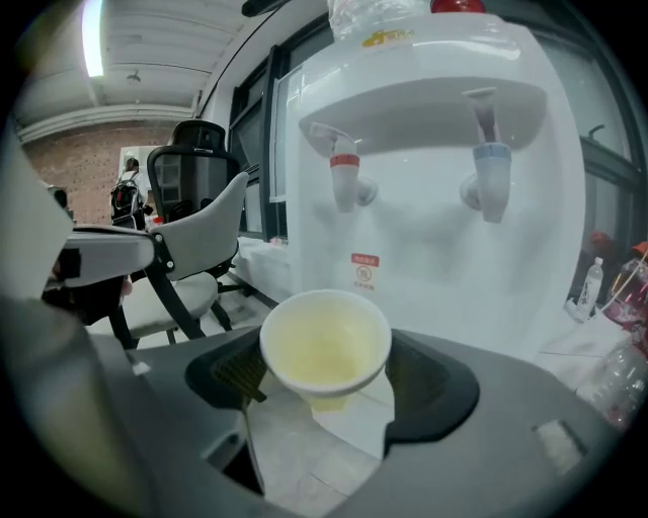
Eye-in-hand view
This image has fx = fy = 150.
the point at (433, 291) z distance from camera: 5.2 inches.
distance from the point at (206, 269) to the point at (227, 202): 7.0 inches.
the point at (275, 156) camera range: 46.5 inches.
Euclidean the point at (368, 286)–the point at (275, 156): 56.8 inches.
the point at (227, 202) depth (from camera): 13.6 inches.
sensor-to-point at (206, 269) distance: 12.1 inches.
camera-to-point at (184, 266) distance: 10.0 inches.
